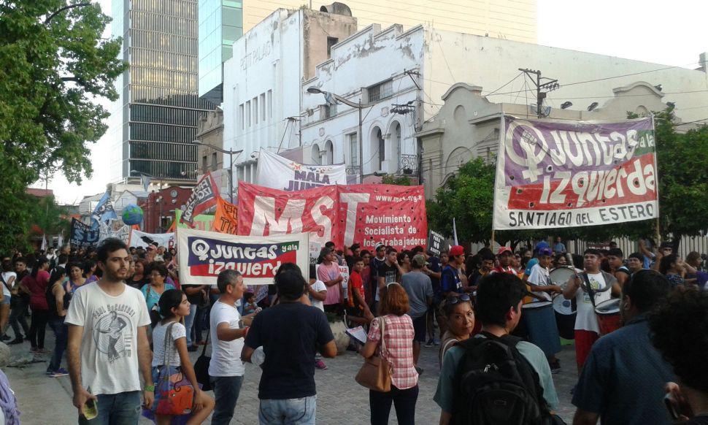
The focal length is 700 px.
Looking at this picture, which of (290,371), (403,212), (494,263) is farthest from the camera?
(403,212)

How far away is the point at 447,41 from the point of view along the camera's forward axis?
36219mm

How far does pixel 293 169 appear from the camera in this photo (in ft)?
59.1

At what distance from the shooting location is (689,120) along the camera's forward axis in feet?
140

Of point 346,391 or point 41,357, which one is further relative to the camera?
point 41,357

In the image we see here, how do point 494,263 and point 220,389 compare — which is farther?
point 494,263

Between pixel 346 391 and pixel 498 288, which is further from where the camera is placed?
pixel 346 391

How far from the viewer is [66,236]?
260ft

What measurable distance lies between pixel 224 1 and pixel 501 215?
2693 inches

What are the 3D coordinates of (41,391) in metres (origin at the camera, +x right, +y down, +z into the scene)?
(-4.14, 2.37, 9.30)

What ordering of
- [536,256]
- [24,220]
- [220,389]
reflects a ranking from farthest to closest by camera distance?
[24,220] > [536,256] > [220,389]

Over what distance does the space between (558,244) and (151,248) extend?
14.3 m

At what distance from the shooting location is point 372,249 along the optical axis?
16.1 metres

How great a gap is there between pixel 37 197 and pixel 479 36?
23775 mm

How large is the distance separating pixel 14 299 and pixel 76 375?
9.89 meters

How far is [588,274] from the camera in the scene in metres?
8.45

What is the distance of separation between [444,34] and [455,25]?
34903 mm

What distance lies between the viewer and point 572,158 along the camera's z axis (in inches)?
387

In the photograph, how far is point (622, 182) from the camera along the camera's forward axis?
991 centimetres

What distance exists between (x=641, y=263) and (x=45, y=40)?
52.7 feet

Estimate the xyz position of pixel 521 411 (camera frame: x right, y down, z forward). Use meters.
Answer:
(0.71, 0.84, 2.95)

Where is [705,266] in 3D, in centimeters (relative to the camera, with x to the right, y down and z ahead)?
(977, 149, 1947)

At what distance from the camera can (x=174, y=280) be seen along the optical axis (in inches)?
510
